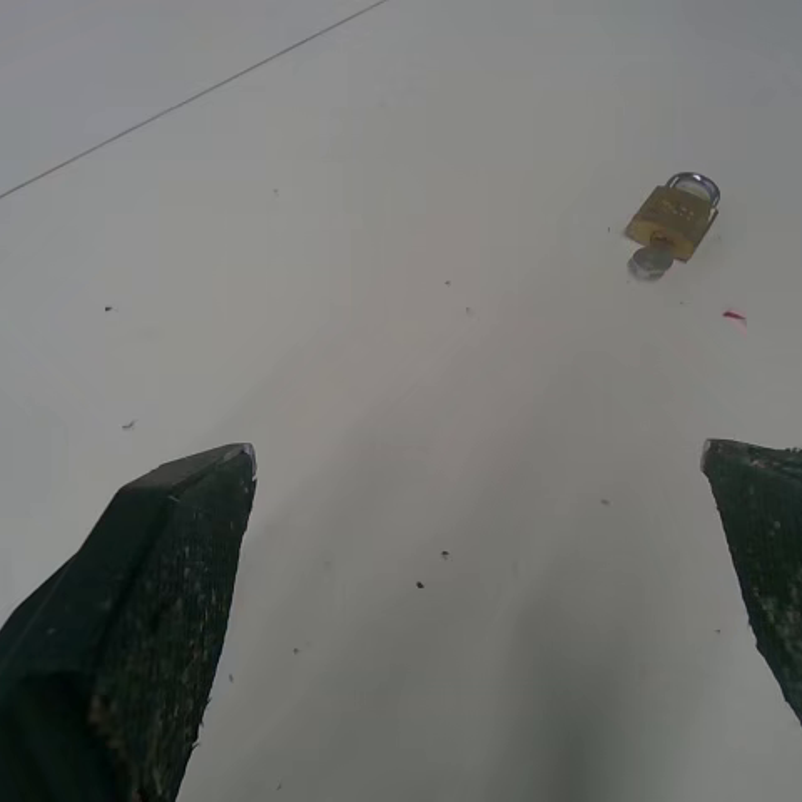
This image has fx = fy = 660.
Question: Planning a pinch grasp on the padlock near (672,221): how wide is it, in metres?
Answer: about 0.023 m

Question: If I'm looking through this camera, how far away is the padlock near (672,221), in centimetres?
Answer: about 21.7 cm

